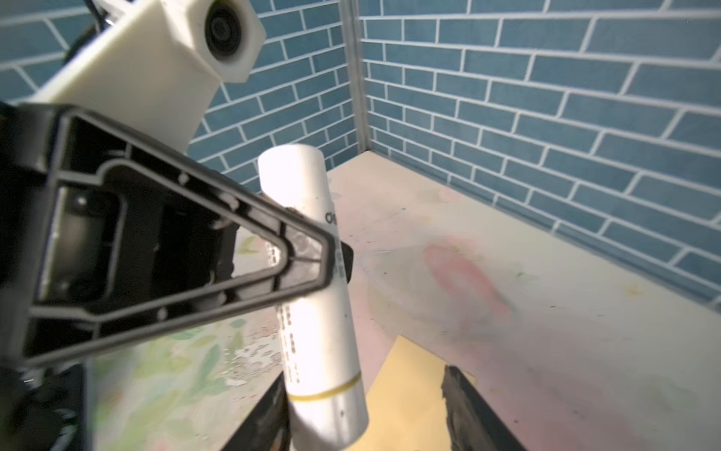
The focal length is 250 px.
the point at [455, 347] camera distance - 35.3 cm
the point at [122, 64] distance to camera - 9.1 cm
true distance the point at [122, 64] to the point at [575, 394] - 45.7 cm
more distant: the point at [575, 394] or the point at [283, 20] - The point at [283, 20]
distance the point at [283, 20] to the point at [172, 421] - 69.8 cm
